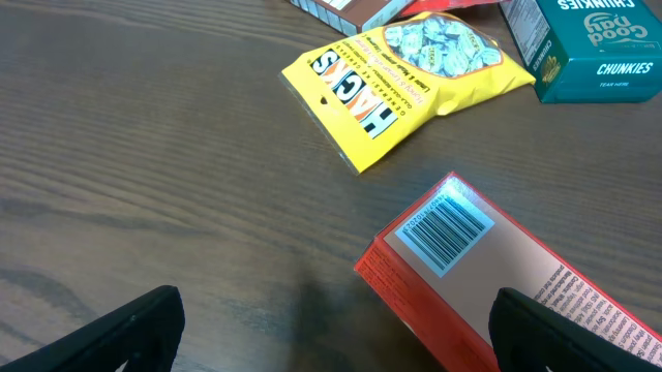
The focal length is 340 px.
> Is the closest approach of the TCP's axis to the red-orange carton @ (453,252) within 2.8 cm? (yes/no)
No.
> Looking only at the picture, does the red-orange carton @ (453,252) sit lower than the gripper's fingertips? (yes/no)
No.
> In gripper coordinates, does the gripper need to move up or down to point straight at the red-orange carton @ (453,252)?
Down.
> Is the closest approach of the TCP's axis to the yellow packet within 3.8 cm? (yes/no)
No.
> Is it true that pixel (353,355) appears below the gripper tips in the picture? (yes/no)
Yes.
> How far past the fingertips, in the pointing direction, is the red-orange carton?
5.4 cm.
